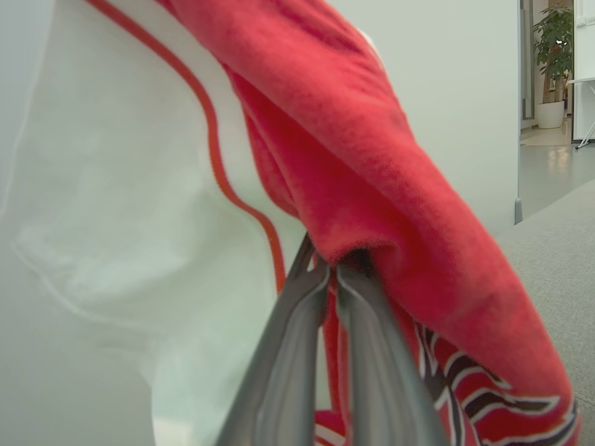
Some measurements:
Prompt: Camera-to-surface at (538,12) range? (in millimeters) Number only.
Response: 3639

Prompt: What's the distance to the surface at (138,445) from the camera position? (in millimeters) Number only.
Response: 594

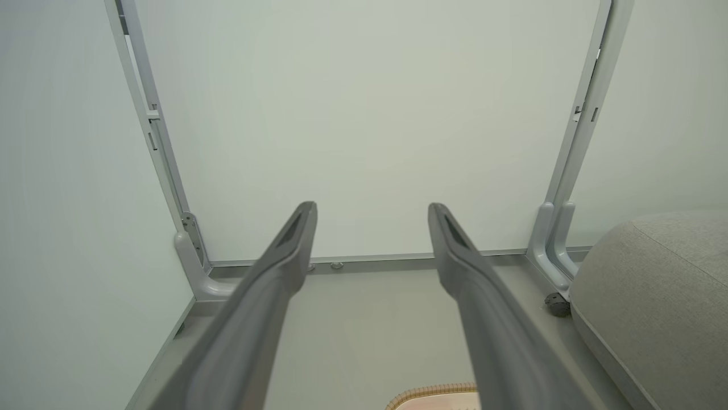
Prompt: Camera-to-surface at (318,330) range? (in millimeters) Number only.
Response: 669

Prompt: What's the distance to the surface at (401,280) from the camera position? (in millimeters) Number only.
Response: 821

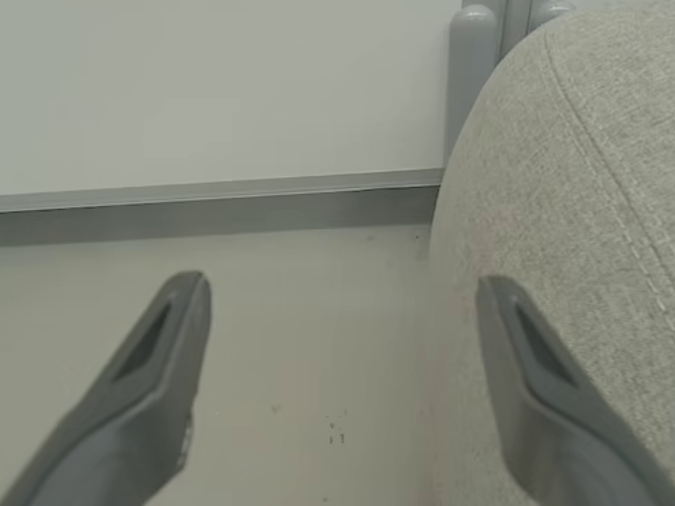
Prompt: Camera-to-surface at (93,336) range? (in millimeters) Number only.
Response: 604

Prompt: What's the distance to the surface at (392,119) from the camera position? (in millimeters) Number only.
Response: 616

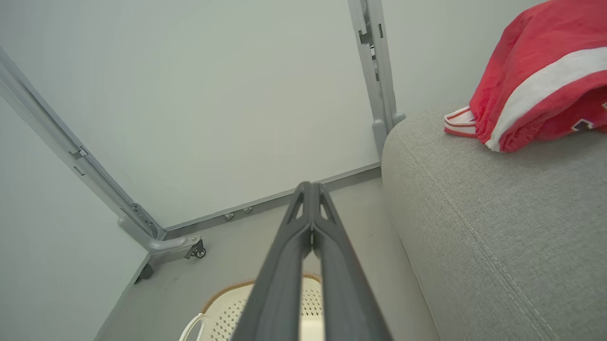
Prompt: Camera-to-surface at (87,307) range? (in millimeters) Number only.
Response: 612

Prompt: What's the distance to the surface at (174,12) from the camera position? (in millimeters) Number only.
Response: 584

